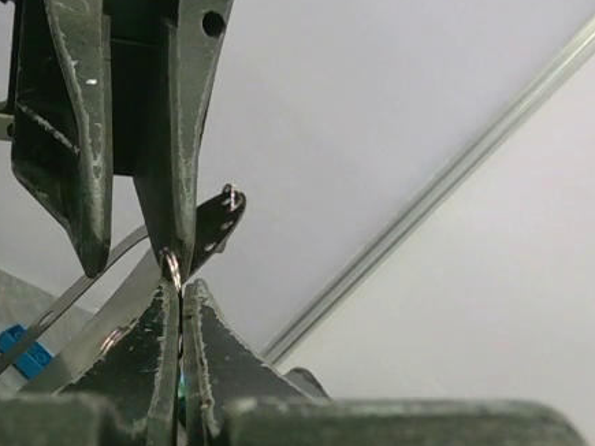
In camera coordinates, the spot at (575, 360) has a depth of 0.830 meters.
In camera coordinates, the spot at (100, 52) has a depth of 0.158 meters.
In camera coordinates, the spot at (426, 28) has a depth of 0.891 meters.
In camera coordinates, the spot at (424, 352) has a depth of 0.949 meters.
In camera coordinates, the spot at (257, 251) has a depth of 0.973 meters.
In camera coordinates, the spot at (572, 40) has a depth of 1.018 meters.
